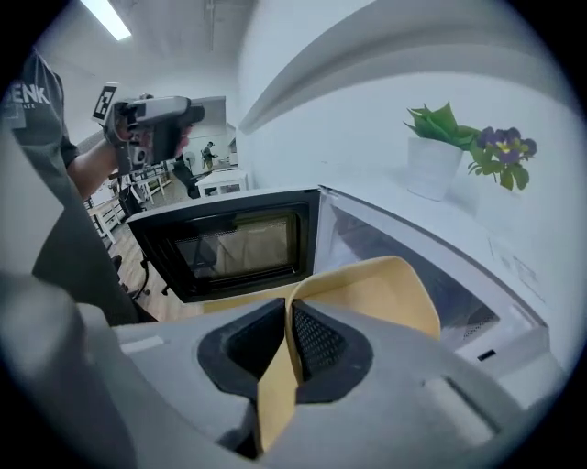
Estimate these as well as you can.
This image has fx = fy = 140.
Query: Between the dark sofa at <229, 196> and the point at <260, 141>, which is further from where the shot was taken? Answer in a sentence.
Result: No dark sofa in view, so I can't say.
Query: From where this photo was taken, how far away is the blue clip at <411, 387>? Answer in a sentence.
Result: I can't spot any blue clip.
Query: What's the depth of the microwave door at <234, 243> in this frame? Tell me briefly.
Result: Maybe 24.8 centimeters.
